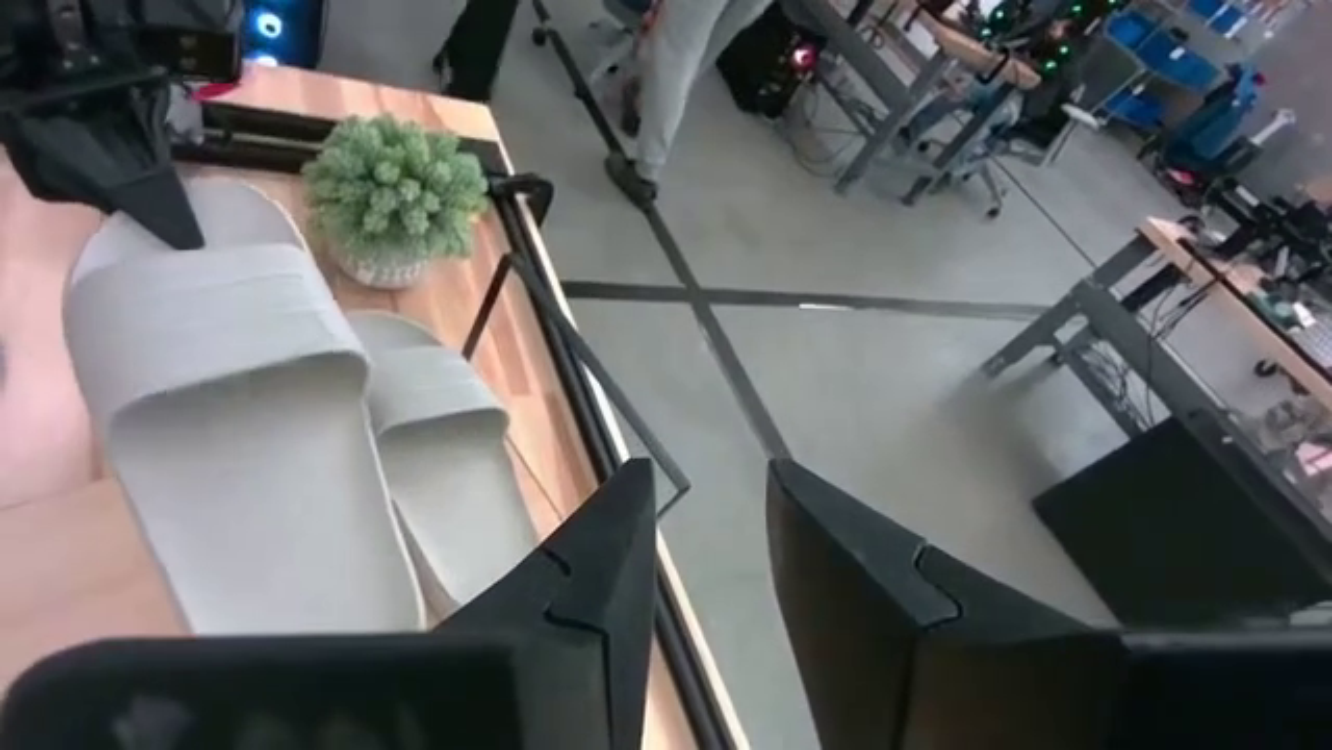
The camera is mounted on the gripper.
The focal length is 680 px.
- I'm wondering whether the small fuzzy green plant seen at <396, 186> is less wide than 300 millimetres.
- Yes.
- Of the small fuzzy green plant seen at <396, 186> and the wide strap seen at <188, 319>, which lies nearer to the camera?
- The wide strap.
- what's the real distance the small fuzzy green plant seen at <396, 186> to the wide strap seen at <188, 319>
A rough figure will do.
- 307 millimetres.
